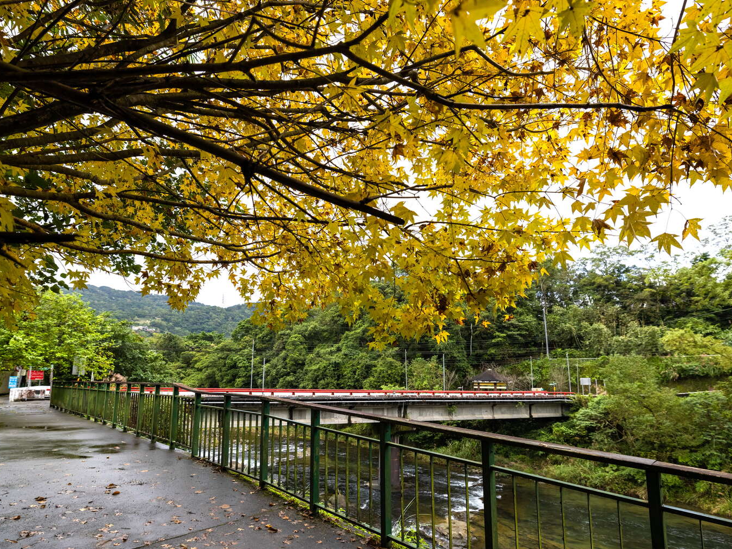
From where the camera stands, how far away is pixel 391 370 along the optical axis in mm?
44636

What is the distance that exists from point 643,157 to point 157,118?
13.0ft

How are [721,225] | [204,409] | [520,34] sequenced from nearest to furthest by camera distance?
[520,34], [204,409], [721,225]

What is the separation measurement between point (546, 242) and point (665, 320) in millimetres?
55397

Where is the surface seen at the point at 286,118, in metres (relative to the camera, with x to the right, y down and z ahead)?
(-0.51, -0.99, 2.84)

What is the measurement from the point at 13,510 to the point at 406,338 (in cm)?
447

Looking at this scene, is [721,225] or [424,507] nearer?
[424,507]

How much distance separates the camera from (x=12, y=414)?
52.1ft

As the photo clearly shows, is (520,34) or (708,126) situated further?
(708,126)

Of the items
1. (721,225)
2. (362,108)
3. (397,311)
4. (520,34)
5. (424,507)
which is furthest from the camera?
(721,225)

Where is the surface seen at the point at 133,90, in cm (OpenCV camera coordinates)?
(-122, -96, 230)

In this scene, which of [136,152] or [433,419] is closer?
[136,152]

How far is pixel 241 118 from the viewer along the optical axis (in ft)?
9.60

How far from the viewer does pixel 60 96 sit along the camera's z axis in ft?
6.80

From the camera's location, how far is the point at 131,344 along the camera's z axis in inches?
1306

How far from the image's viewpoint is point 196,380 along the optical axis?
5491 centimetres

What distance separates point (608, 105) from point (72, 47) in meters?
5.47

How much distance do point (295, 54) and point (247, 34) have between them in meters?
0.25

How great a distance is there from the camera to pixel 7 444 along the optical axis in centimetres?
874

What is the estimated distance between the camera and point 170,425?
8108mm

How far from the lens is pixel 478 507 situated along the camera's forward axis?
18.3m

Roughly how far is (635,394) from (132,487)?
24509mm

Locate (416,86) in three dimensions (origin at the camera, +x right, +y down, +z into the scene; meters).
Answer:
(0.24, -0.89, 2.17)
